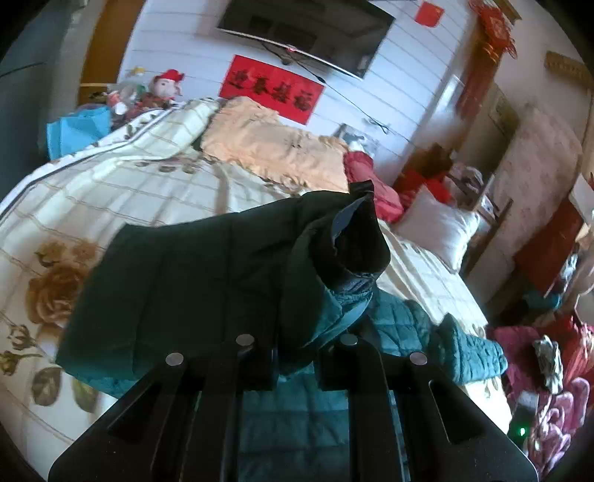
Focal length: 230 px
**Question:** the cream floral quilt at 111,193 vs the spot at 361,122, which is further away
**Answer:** spot at 361,122

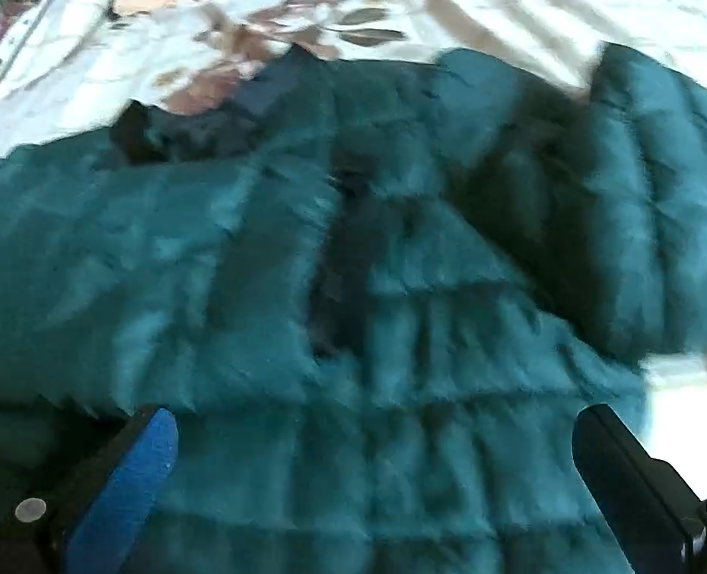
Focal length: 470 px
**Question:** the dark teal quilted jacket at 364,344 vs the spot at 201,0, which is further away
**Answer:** spot at 201,0

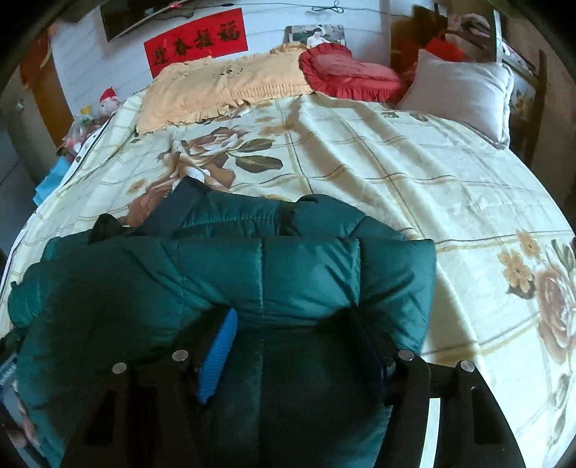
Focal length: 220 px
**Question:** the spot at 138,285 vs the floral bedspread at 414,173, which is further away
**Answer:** floral bedspread at 414,173

